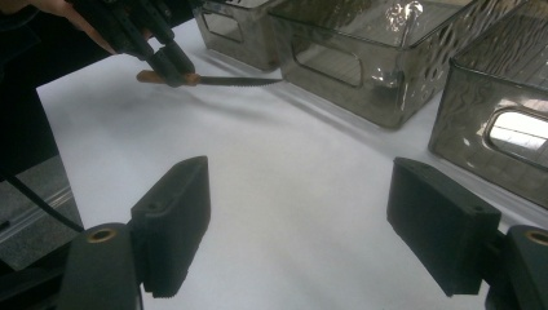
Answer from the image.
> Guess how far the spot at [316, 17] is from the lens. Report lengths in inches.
Along the camera's viewing axis, the spot at [316, 17] is 12.5 in out.
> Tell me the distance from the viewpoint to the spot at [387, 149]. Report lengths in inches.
The spot at [387, 149] is at a depth of 9.0 in.
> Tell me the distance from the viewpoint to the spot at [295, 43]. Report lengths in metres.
The spot at [295, 43] appears at a camera distance of 0.267 m.
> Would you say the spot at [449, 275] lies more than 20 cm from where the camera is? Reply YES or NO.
NO
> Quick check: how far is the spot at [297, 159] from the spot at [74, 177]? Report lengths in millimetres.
The spot at [74, 177] lies at a distance from the spot at [297, 159] of about 221 mm.
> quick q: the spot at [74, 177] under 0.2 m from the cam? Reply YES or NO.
NO
